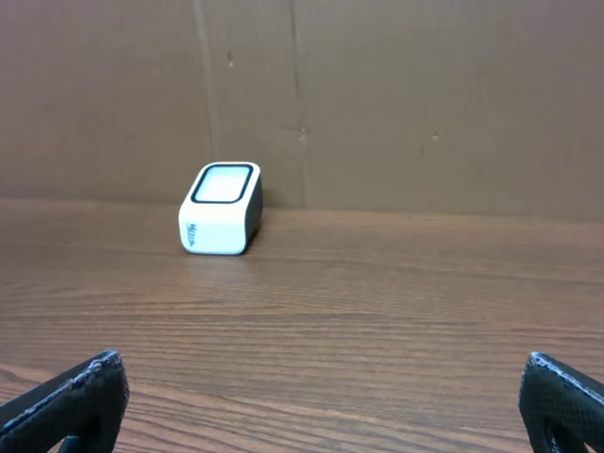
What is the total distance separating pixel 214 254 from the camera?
0.54 metres

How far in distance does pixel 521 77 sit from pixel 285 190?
1.220 ft

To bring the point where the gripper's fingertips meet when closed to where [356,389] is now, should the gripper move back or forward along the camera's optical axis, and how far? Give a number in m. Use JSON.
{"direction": "forward", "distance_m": 0.228}

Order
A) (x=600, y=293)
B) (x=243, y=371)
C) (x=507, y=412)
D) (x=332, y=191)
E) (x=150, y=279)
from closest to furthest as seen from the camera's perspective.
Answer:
(x=507, y=412), (x=243, y=371), (x=600, y=293), (x=150, y=279), (x=332, y=191)

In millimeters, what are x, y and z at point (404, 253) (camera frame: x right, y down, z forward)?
(130, 34, 511)

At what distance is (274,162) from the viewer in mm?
649

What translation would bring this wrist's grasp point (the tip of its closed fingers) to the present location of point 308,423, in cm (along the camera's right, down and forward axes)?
(0.1, 10.9, 20.3)

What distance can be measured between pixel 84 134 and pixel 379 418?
0.68 m

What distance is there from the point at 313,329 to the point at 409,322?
0.09m

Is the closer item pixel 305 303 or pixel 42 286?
pixel 305 303

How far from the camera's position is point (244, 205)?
20.64 inches

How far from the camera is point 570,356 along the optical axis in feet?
1.09

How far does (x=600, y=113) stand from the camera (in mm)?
503

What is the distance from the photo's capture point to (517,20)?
0.49 m

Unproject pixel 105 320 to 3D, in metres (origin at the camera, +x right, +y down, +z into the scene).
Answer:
(-0.203, 0.097, 0.430)

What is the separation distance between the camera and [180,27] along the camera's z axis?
0.60 metres

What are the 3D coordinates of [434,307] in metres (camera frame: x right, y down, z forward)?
(0.135, 0.082, 0.408)

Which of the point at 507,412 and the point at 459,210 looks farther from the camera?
the point at 459,210

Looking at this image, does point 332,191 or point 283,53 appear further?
point 332,191

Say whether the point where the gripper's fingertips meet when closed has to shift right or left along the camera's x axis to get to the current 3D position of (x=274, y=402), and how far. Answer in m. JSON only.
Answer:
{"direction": "left", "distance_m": 0.025}

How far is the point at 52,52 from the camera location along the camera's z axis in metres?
0.67

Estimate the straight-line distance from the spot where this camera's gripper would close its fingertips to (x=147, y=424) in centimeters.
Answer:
27.0

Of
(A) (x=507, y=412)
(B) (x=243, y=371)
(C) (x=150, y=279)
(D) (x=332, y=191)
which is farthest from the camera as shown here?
(D) (x=332, y=191)

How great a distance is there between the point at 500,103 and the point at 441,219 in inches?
6.92

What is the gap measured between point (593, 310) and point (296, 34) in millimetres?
487

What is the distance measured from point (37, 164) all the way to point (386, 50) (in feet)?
2.17

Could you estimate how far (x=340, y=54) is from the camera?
1.827ft
